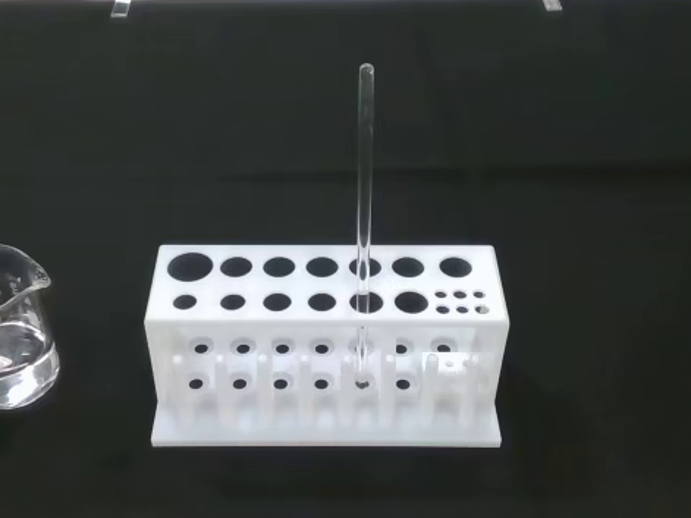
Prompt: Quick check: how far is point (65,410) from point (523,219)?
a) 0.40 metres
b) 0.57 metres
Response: a)

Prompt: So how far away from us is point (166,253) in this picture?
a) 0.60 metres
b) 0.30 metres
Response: a)

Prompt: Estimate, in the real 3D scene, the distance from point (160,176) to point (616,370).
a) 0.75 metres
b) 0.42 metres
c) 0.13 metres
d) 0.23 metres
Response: b)

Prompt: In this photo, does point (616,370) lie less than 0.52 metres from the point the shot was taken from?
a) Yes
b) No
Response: b)

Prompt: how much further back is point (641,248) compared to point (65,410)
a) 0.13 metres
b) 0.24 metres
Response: a)

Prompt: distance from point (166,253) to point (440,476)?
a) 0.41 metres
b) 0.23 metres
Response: b)

